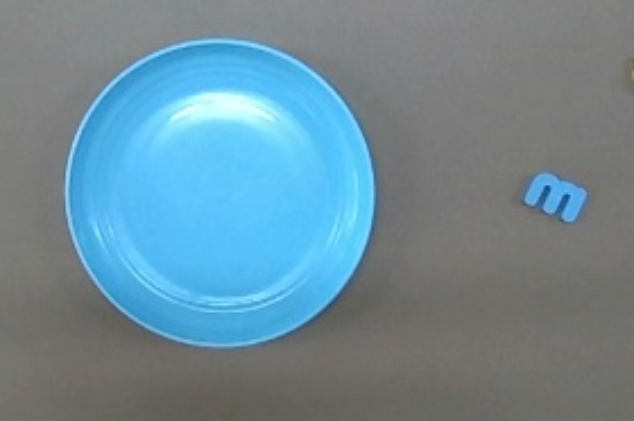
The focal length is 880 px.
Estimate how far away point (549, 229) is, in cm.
58.0
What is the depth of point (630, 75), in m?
0.567
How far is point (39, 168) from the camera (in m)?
0.587
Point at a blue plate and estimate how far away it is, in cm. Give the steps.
Pixel: (223, 179)
Endpoints: (66, 194), (372, 194)
Size in the image = 372 - 66 = 306 px
True size ≈ 19.5 cm
Distance from the camera = focal length × true size / size in the image = 880 × 19.5 / 306 = 56.1 cm
